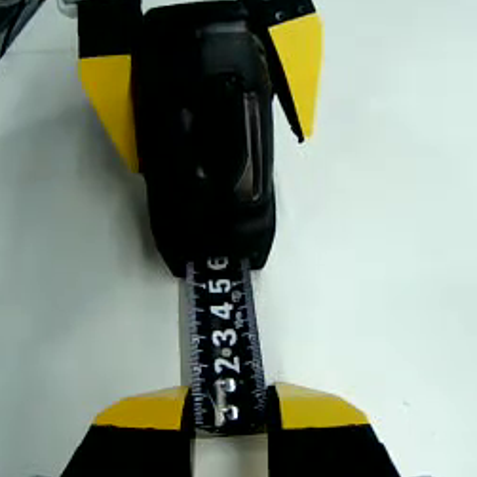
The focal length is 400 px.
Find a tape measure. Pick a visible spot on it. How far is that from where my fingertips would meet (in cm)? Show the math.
Where the fingertips would meet: pixel (230, 384), depth: about 12.5 cm
Tape measure: pixel (223, 329), depth: about 13.0 cm
Forward = object depth - fingertip depth = 13.0 - 12.5 = 0.5 cm
Right of the fingertips: about -0.2 cm
Down from the fingertips: about -1.8 cm
Straight-line distance = sqrt(forward^2 + right^2 + down^2) = sqrt(0.5^2 + (-0.2)^2 + (-1.8)^2) = 1.9 cm
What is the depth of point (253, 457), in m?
0.109
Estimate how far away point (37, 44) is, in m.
0.314
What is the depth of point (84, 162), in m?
0.204
